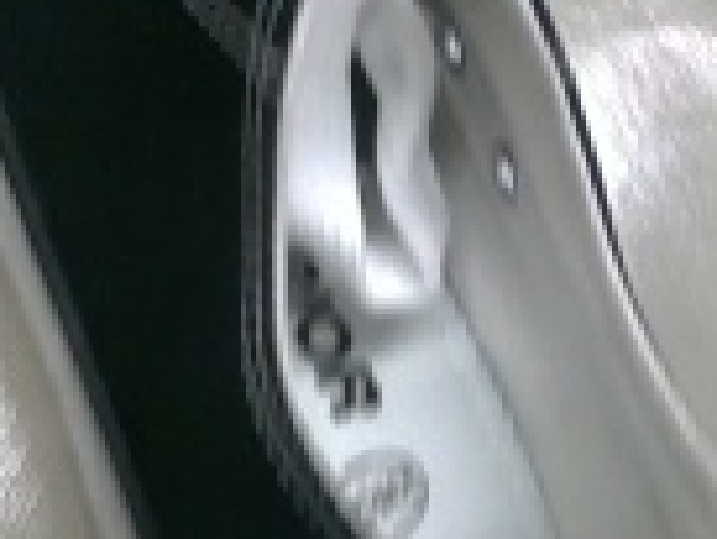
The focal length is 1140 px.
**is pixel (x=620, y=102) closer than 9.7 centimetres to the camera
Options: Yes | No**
No

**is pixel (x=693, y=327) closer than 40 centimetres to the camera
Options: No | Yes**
Yes

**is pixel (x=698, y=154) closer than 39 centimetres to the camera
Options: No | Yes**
Yes

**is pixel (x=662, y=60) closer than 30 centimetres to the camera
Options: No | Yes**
Yes

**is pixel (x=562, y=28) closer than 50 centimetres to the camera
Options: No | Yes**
Yes

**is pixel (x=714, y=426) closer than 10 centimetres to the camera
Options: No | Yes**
No

